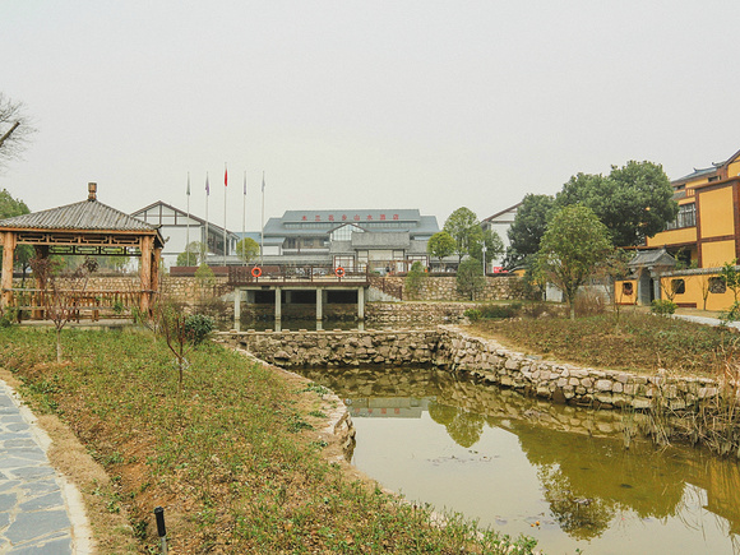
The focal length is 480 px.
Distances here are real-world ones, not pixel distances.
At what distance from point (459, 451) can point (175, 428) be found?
4.52 m

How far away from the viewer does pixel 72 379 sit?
6999 mm

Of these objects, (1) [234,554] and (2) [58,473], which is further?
(2) [58,473]

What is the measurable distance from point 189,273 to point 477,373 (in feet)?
79.8

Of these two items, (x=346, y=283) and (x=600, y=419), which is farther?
(x=346, y=283)

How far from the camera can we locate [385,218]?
178ft

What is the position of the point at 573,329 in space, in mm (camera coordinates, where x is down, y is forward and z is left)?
(1461, 13773, -5641)

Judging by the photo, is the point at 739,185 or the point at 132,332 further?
the point at 739,185

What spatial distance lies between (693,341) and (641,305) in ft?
51.1

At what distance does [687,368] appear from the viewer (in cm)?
986

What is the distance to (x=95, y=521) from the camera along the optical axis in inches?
130

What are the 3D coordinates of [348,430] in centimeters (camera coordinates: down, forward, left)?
(240, 748, 34)

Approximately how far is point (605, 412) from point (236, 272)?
1961 cm

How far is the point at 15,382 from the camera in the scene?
7125mm

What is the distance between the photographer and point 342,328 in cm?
2312

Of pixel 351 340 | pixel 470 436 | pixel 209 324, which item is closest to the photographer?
pixel 470 436

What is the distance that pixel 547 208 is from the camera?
108 ft

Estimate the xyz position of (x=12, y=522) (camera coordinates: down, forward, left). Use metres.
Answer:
(1.71, 3.15, 2.49)

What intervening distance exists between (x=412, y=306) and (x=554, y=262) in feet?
31.5

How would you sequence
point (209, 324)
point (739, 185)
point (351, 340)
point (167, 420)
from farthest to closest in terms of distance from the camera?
point (739, 185) > point (351, 340) > point (209, 324) > point (167, 420)

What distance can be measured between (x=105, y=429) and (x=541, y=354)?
33.1 feet

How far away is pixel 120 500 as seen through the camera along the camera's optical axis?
153 inches

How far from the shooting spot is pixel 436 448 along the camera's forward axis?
310 inches
